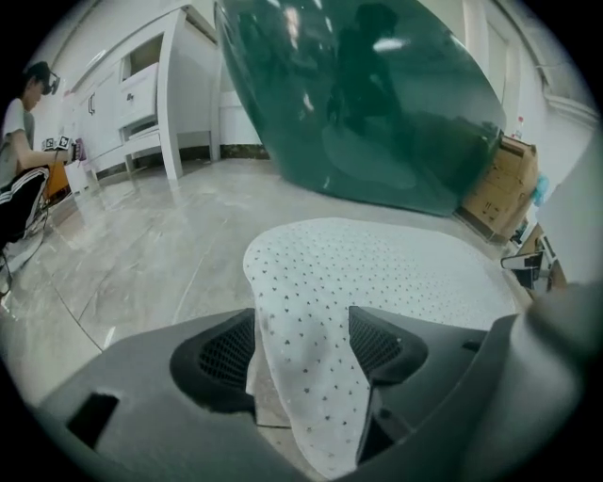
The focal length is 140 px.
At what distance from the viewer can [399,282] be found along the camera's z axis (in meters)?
0.189

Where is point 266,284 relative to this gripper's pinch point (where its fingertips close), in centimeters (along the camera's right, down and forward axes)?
(-4.8, -0.3, 4.7)

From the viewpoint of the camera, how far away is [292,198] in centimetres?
37.6

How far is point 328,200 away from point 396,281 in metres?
0.279

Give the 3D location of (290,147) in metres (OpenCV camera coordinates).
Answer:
(-0.027, -0.249, 0.337)

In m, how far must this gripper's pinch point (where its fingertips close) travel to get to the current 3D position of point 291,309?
0.038

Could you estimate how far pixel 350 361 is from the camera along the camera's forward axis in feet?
0.358

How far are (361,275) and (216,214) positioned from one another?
0.995 ft

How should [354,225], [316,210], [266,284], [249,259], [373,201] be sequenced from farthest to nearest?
1. [373,201]
2. [316,210]
3. [354,225]
4. [249,259]
5. [266,284]

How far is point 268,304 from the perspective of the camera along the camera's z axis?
0.139 m

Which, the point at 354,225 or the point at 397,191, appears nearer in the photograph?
the point at 354,225

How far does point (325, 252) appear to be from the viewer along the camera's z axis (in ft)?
0.732

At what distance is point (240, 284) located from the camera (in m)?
0.165

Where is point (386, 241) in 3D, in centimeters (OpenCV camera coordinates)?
(17.7, 0.1, 26.7)

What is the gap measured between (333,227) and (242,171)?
1.587 feet

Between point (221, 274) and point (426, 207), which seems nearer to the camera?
point (221, 274)

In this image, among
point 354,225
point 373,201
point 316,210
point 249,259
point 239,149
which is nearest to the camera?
point 249,259

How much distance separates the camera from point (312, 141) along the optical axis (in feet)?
1.007

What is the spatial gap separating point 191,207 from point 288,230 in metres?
0.255

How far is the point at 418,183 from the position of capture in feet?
1.120

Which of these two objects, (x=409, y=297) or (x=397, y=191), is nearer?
(x=409, y=297)

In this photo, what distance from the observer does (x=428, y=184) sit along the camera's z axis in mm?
340

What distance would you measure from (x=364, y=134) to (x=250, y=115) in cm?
31.2

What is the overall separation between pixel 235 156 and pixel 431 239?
1.047 metres

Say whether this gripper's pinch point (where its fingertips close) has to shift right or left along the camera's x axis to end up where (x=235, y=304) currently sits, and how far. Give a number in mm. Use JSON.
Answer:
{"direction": "left", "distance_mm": 82}

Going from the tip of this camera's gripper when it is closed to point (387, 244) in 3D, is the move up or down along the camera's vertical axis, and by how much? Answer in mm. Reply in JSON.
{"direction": "up", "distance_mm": 46}

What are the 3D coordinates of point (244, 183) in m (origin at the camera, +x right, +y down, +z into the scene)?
(-0.187, -0.193, 0.436)
